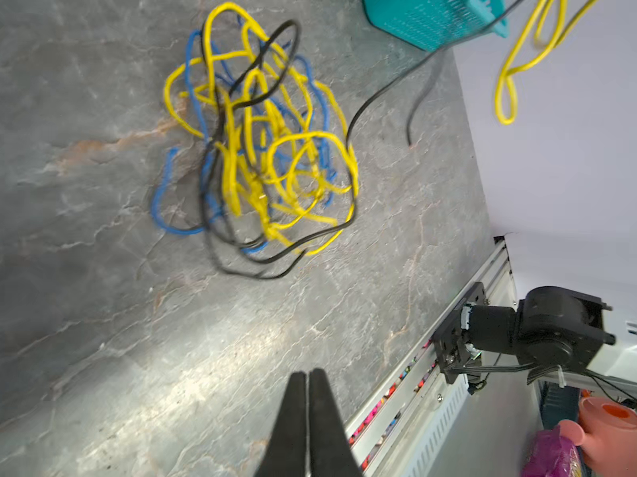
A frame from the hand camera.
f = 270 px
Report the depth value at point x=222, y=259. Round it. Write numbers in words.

nineteen centimetres

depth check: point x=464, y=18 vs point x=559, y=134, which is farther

point x=559, y=134

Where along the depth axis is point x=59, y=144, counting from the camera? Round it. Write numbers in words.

thirteen centimetres

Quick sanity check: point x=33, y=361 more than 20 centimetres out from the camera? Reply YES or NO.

NO

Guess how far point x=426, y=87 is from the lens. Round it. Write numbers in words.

forty-five centimetres

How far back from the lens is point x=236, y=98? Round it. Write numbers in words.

twenty-one centimetres

